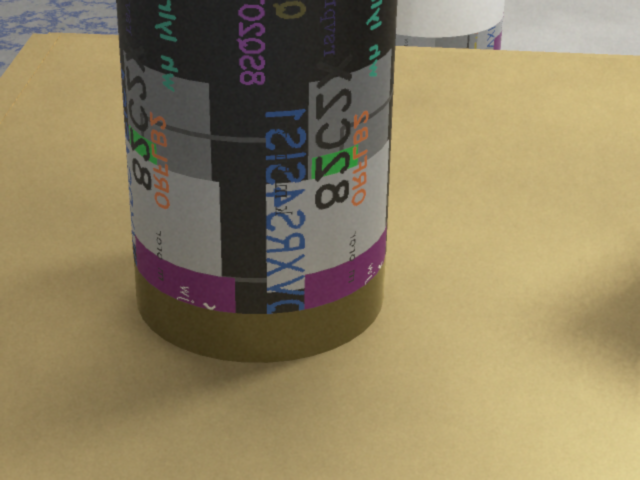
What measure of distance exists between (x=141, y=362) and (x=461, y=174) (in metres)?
0.14

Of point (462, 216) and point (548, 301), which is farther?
point (462, 216)

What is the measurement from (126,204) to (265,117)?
0.392 feet

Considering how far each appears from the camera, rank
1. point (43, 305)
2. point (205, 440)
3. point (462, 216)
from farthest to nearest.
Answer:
point (462, 216), point (43, 305), point (205, 440)

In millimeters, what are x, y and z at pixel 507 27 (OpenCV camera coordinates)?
(150, -170, 1045)

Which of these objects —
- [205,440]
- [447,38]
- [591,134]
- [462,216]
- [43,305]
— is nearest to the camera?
[205,440]

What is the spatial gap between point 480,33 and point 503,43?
40.7 cm

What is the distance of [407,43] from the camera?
61.1 cm

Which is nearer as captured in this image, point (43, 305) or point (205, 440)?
point (205, 440)

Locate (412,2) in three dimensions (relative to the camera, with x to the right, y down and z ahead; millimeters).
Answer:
(43, -109, 601)

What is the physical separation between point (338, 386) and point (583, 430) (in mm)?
61

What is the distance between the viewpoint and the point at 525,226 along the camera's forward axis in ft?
1.32

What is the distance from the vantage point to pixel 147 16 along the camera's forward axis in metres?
0.30

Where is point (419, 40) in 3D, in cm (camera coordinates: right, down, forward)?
(4.6, -9.3, 60.9)

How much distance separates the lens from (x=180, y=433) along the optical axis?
0.31 metres

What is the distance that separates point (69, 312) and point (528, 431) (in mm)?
128

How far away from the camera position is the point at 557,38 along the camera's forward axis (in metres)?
1.02

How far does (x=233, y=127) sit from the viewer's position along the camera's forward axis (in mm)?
304

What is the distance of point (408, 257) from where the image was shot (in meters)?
0.38

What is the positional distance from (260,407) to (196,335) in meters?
0.03

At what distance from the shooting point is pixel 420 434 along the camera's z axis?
1.024ft

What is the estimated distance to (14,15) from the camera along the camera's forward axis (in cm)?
373.8
